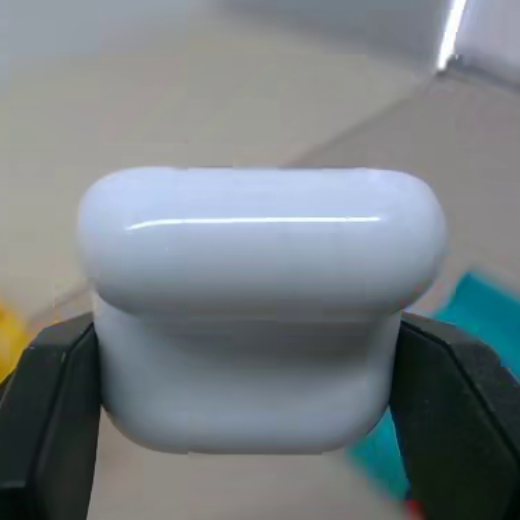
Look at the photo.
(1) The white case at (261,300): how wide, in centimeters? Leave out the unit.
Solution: 4.5
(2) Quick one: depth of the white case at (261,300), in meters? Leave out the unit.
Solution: 0.074
